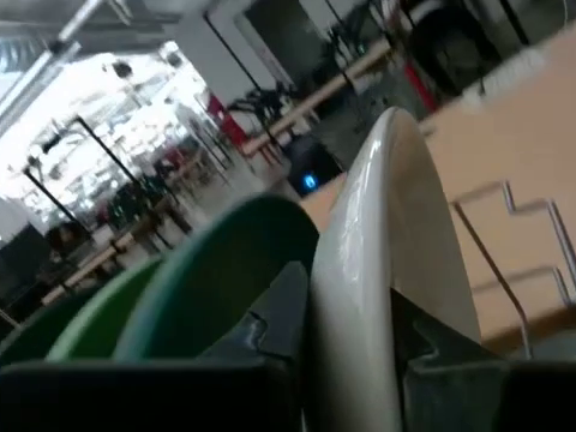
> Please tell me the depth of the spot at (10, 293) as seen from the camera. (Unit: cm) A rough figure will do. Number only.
350
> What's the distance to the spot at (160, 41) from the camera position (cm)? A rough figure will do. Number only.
439
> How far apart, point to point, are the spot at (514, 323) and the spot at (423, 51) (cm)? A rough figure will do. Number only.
316
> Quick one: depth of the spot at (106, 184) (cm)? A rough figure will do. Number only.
415
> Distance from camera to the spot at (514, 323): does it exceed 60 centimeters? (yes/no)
No
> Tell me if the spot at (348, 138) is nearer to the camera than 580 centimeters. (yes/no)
Yes
